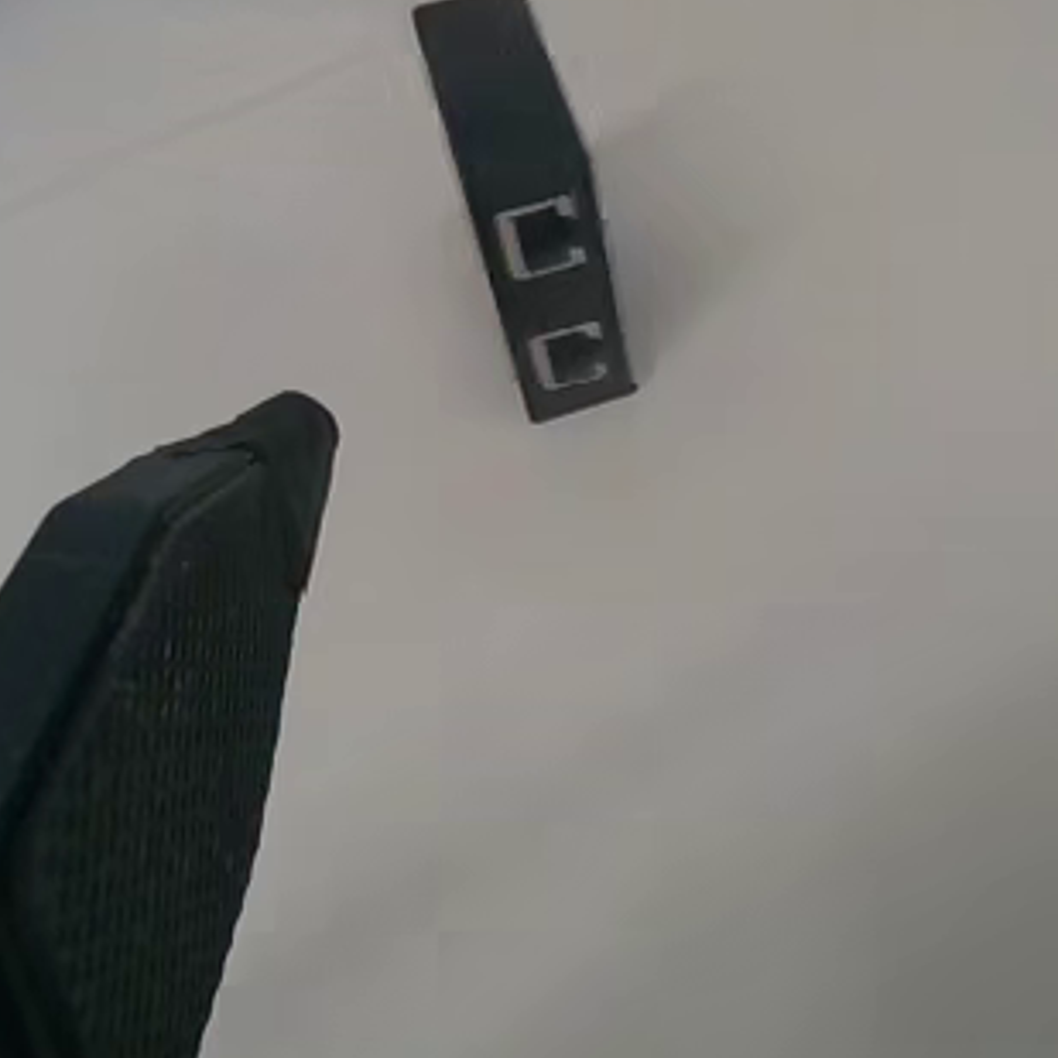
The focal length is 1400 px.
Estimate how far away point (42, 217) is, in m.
0.288
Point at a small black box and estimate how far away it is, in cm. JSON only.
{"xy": [508, 121], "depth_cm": 19.6}
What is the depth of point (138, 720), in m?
0.069
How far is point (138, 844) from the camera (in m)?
0.068
